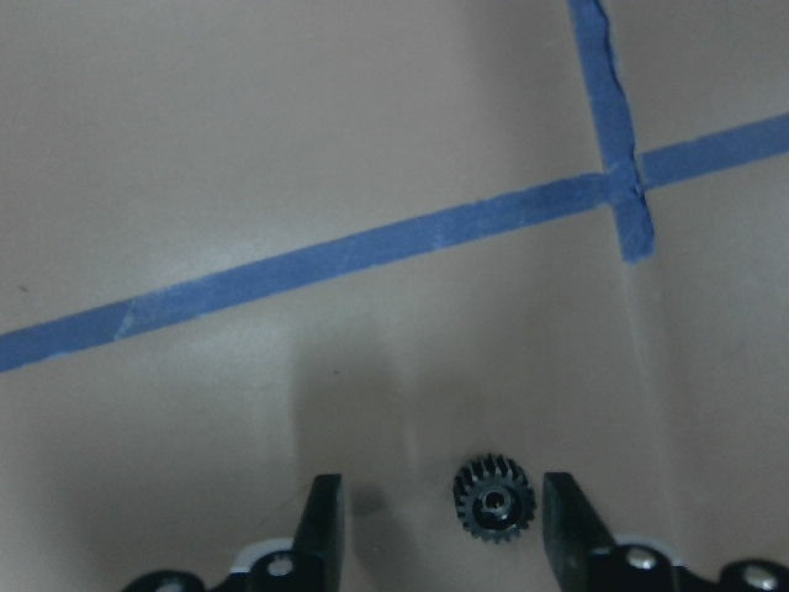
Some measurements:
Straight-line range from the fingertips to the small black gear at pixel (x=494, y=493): 1.5 cm.
